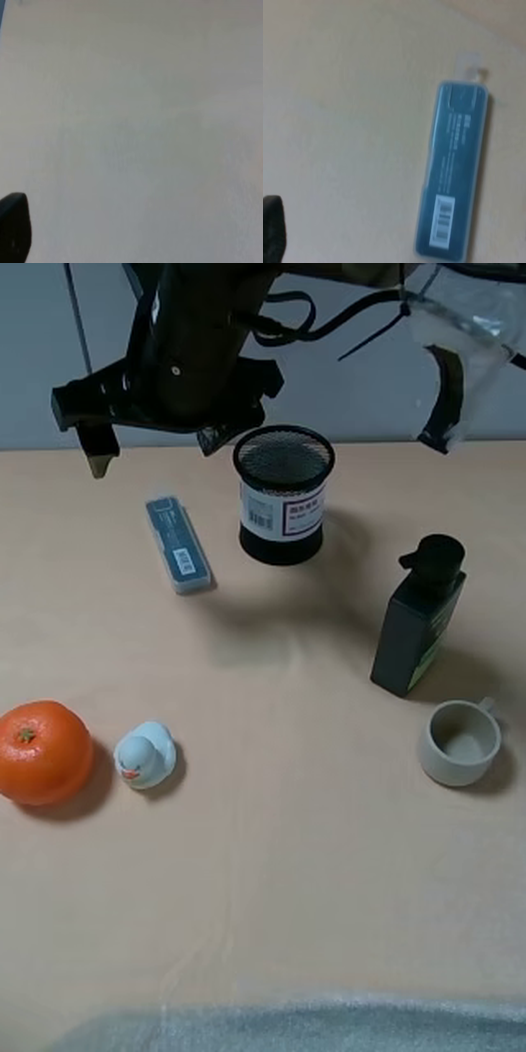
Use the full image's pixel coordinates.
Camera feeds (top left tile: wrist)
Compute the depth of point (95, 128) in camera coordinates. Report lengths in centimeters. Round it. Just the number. 37
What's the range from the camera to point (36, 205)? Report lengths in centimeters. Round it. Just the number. 33
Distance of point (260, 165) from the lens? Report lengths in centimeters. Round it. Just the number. 32
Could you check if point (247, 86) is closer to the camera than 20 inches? yes
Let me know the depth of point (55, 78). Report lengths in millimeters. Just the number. 424
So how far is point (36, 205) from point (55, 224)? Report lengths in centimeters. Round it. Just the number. 3
